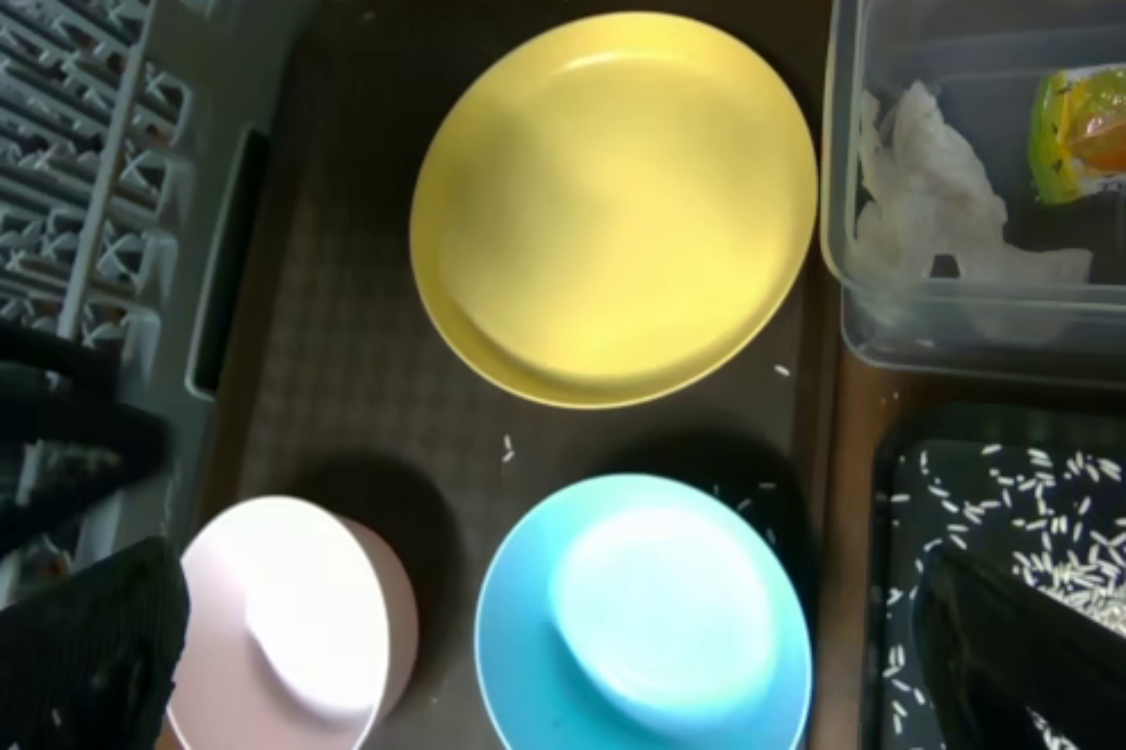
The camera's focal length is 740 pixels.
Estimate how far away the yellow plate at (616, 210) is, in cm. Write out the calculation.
Actual size ≈ 18.4 cm
Edge pixels: (613, 14), (613, 404)
Apparent size = 404 − 14 = 390 px
Depth = focal length × actual size / apparent size = 740 × 18.4 / 390 = 34.9 cm
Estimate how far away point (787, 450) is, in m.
0.30
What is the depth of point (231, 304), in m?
0.40
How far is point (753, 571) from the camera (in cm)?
27.9
